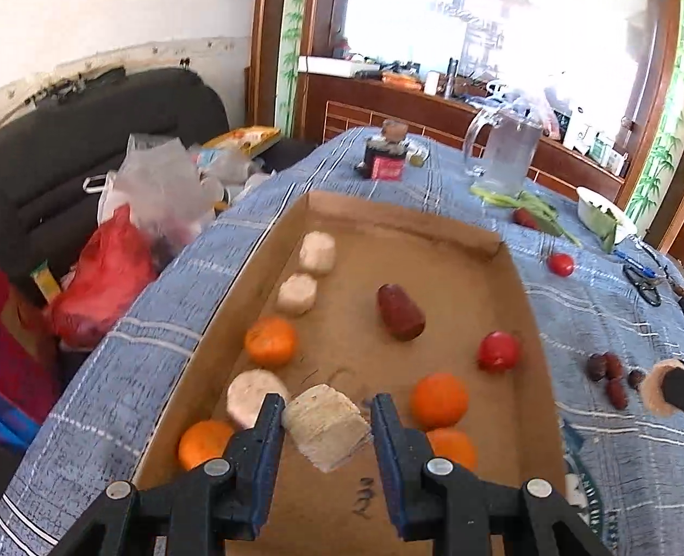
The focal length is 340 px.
> Tell me the distance from the viewpoint to the white bowl seen at (587, 210). [m] Round it.
Approx. 0.48 meters.
> Which one is more distant from the lens: the small red jar seen at (385, 160) or the red tomato seen at (497, 351)?
The small red jar.
> Which sits in front relative to the camera, the cardboard tray seen at (466, 238) or the dark red date seen at (401, 313)?
The dark red date.
> From the camera's point of view, is the loose tomato seen at (560, 264) or the point at (113, 119) farther away?
The point at (113, 119).
> Out of the point at (294, 343) and the point at (380, 270), which is closer in?
The point at (294, 343).
> From the camera's point of view, is the point at (244, 287) or the point at (352, 243) farther away?
The point at (352, 243).
> Say the depth of the point at (465, 496). [m] Round it.
Approx. 0.06 meters.
> what is distance of the point at (532, 331) to the camera
[m] Round it.
Approx. 0.21 meters.
